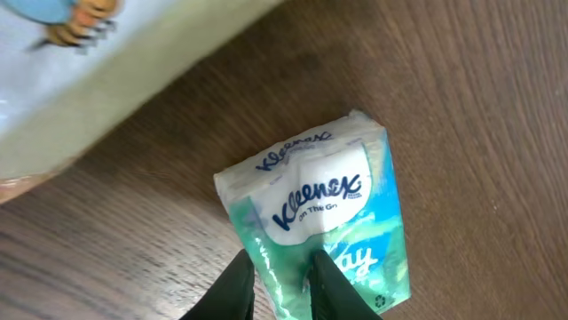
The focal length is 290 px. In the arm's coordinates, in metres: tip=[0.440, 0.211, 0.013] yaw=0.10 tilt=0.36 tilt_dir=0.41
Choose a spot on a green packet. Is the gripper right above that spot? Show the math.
Green packet: at (308, 195)
Going straight down, the gripper lands at: (280, 264)
Offset right in the image ≈ 0.006 m
Offset up in the image ≈ 0.028 m
Image right, in the arm's axes = (cos(yaw), sin(yaw)) = (cos(0.10), sin(0.10)) = (0.995, 0.100)
Image up, in the arm's axes = (-sin(yaw), cos(yaw)) = (-0.100, 0.995)
Move = offset right × image right + offset up × image up = 0.006 × (0.995, 0.100) + 0.028 × (-0.100, 0.995) = (0.003, 0.028) m
New position = tip + move = (0.440, 0.211) + (0.003, 0.028) = (0.443, 0.239) m
Length of the move = √(0.003² + 0.028²) = 0.028 m
Lined up (within 0.02 m)? 0.028 ≥ 0.02, so no
